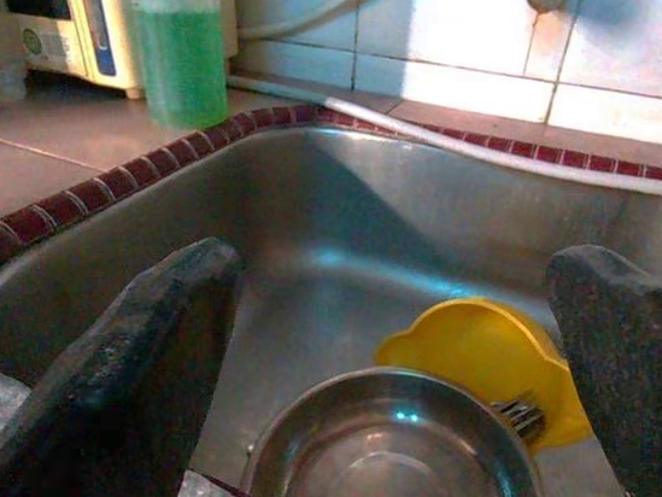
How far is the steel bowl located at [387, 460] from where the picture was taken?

The steel bowl located at [387, 460] is at a depth of 32.4 cm.

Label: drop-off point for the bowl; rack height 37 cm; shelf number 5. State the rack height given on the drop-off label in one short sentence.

The rack height is 37 cm.

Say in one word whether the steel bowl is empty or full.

Empty

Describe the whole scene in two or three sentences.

A metal sink edged with dark red tiles holds a round steel bowl and a yellow plastic container with a metal utensil in it. A clear container of green liquid stands on the counter beside a cream-coloured object, and a pale hose runs along the back of the sink. Two dark gripper fingers reach in from the sides of the view.

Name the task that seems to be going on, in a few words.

Handling dishes in a sink

